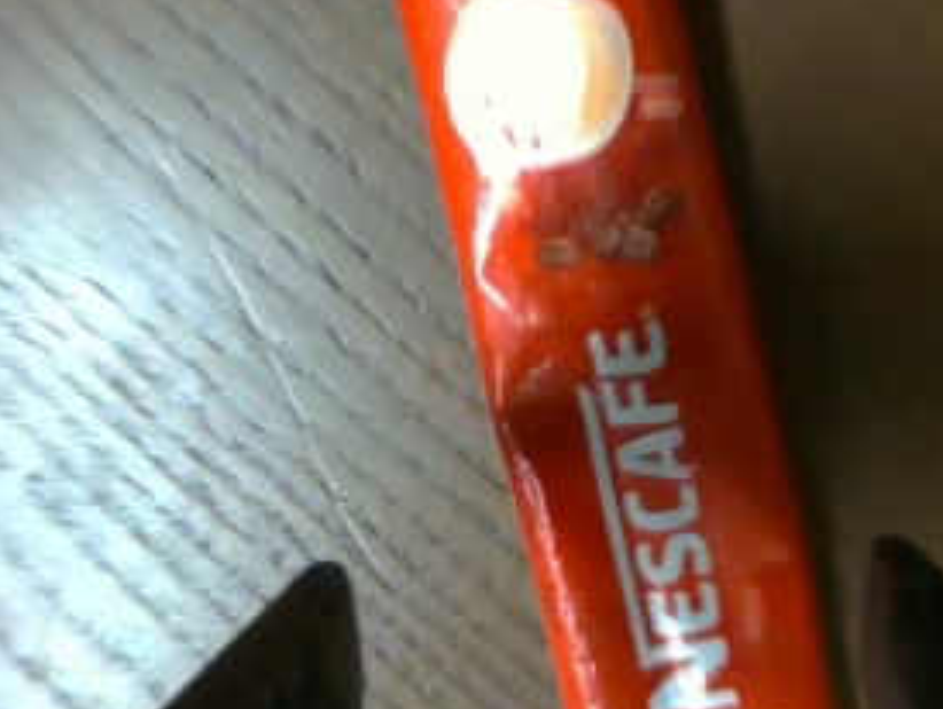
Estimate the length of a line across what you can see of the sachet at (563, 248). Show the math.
True span ≈ 2.6 cm
Edge pixels: (464, 267), (731, 218)
Span in the image = √((731 − 464)² + (267 − 218)²) = 271 px
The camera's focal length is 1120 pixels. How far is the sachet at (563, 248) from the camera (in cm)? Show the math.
Depth = focal length × true span / span in the image = 1120 × 2.6 / 271 = 10.7 cm
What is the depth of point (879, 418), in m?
0.126
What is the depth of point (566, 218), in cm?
10.2
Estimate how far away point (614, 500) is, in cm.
10.5
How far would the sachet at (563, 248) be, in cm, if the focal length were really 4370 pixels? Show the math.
Depth = focal length × true span / span in the image = 4370 × 2.6 / 271 = 41.9 cm
